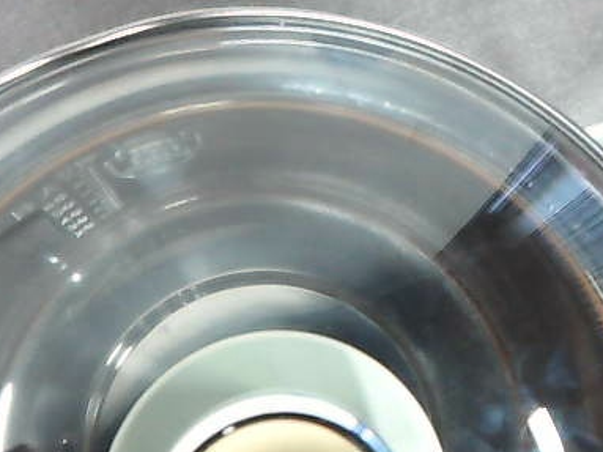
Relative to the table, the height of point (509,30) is 0.0 cm.
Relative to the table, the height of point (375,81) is 13.6 cm.
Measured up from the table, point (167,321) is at 5.3 cm.
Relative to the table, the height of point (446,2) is 0.0 cm.
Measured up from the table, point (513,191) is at 12.5 cm.
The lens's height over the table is 31.6 cm.
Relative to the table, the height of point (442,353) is 5.3 cm.
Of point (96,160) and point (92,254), point (92,254) is lower.
